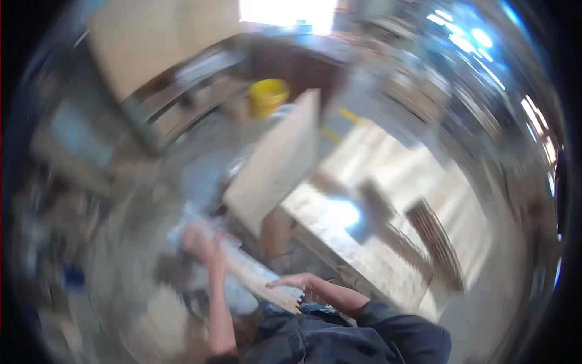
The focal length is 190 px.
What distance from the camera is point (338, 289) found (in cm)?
46.7

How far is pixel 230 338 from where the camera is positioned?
13.92 inches

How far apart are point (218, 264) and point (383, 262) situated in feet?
2.013

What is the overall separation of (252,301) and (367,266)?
3.180 feet

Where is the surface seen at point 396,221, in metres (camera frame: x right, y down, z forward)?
(0.435, 0.117, 0.637)

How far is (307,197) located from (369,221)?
0.869ft

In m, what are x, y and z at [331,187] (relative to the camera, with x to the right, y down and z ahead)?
(0.179, -0.017, 0.713)

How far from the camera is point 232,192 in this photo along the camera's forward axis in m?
0.613

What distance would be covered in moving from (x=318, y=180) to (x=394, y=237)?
0.393 meters

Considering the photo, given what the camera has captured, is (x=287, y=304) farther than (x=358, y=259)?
No

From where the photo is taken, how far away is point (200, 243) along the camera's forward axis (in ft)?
1.584

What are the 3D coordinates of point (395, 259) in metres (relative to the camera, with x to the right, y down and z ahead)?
(0.462, 0.285, 0.645)

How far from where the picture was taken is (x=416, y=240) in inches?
23.88

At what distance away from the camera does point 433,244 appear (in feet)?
1.865

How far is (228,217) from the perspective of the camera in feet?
2.302

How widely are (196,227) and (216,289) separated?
0.663ft

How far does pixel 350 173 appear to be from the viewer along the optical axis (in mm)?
717

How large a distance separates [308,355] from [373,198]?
59.6 centimetres

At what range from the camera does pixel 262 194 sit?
27.57 inches
